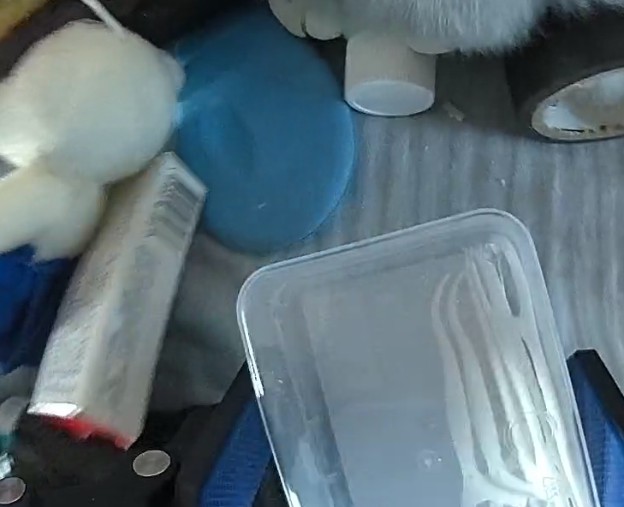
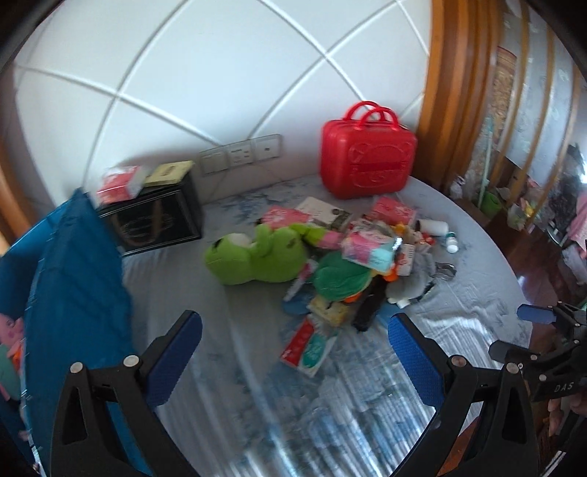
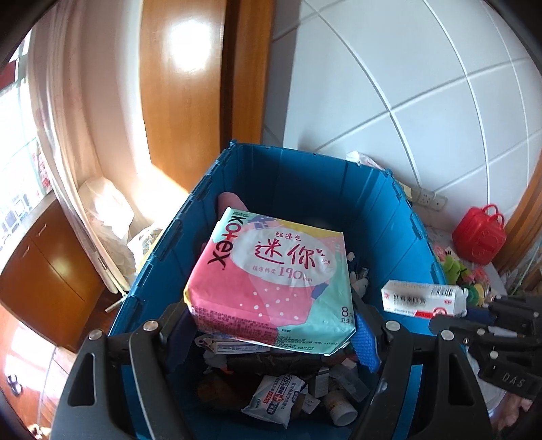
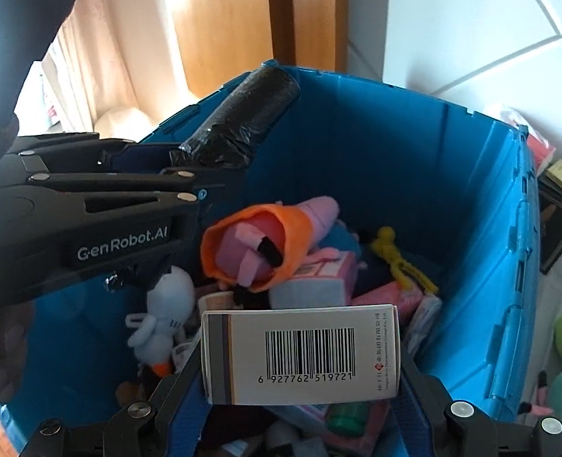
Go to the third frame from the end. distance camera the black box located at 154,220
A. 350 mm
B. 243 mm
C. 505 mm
C. 505 mm
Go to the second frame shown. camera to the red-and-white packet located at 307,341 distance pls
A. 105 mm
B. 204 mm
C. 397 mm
C. 397 mm
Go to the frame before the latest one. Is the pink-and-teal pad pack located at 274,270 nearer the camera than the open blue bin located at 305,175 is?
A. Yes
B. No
A. Yes
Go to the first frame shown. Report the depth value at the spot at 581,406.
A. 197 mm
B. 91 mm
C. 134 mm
B. 91 mm
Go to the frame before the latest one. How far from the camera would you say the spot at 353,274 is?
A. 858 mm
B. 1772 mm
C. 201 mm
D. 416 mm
D. 416 mm
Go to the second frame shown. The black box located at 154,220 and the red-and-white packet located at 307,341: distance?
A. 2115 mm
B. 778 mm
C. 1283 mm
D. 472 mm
D. 472 mm
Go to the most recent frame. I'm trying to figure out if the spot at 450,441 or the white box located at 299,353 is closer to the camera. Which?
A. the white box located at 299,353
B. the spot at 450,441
B. the spot at 450,441
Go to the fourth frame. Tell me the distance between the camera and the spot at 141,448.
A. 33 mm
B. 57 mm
B. 57 mm
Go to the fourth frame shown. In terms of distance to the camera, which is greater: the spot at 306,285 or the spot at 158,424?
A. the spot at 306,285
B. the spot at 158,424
A. the spot at 306,285
